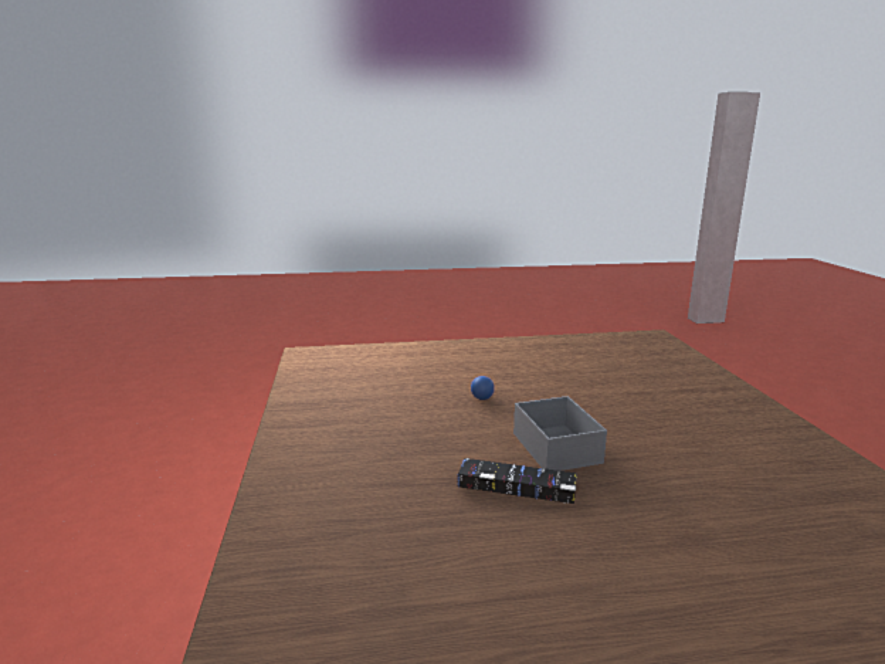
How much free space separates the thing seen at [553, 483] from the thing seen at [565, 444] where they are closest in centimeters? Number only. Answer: 2.3
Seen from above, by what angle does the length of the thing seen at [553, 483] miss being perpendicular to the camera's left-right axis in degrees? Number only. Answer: 75
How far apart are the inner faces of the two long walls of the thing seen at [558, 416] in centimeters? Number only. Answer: 8.7
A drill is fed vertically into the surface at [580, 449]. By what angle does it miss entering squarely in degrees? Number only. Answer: 90
